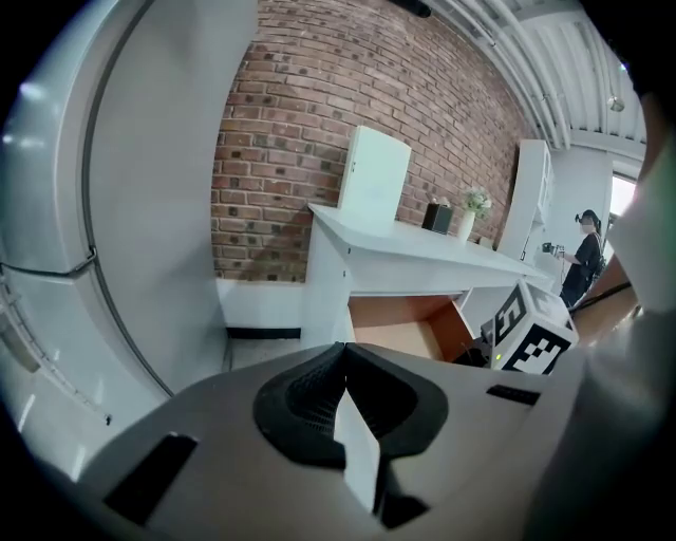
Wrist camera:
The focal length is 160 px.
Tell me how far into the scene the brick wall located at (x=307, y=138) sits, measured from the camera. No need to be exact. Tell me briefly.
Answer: 521 millimetres, roughly.
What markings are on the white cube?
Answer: Black-and-white square marker patterns
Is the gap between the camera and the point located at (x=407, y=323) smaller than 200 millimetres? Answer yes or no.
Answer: no
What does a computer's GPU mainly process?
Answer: Graphics and parallel calculations
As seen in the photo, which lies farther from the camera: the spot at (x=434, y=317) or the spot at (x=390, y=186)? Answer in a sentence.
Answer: The more distant is the spot at (x=390, y=186).
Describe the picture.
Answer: A fisheye view past a gripper shows a brick wall, a long white counter with an open drawer, and a person standing in the background.
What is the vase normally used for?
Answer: Holding flowers
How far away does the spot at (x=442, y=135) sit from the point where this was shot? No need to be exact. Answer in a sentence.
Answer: It's 642 millimetres away.
